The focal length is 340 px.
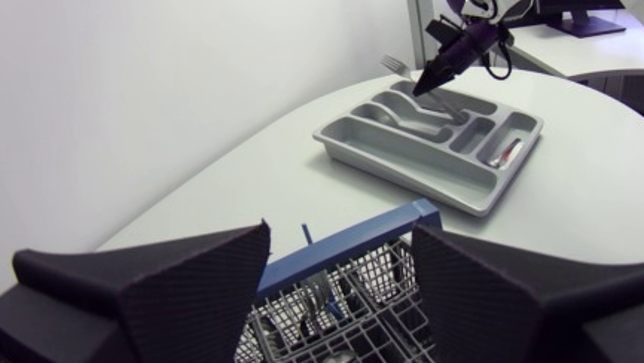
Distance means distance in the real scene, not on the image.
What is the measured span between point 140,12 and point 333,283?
2.071ft

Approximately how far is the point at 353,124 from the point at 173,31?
1.428 feet

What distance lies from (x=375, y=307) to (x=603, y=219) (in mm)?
372

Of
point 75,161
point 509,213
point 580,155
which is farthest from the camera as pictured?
point 75,161

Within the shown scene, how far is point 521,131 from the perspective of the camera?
1.830ft

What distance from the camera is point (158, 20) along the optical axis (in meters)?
0.587

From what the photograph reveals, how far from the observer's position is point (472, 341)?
0.063 metres

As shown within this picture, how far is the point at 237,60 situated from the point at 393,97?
38.2cm

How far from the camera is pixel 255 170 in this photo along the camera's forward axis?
0.701 metres

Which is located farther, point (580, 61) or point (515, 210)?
point (580, 61)

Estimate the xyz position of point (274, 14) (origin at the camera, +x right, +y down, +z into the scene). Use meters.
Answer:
(-0.129, -0.425, 0.783)

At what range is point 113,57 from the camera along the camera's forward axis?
548mm

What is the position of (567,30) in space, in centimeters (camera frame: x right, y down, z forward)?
(93.8, -55.8, 94.3)

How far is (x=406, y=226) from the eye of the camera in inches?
7.82

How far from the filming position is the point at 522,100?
654 mm

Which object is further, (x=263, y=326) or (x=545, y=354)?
(x=263, y=326)

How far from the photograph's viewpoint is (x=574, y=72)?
0.710 m

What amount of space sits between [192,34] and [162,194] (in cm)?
36.4

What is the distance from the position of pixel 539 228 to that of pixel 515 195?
0.075m

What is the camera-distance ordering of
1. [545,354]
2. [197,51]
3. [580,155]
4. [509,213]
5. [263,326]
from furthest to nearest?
[197,51]
[580,155]
[509,213]
[263,326]
[545,354]

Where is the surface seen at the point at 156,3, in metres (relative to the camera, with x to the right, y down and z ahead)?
(-0.354, -0.356, 0.571)

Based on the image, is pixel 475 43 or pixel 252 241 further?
pixel 475 43

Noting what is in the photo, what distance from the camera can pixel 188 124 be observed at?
720 mm
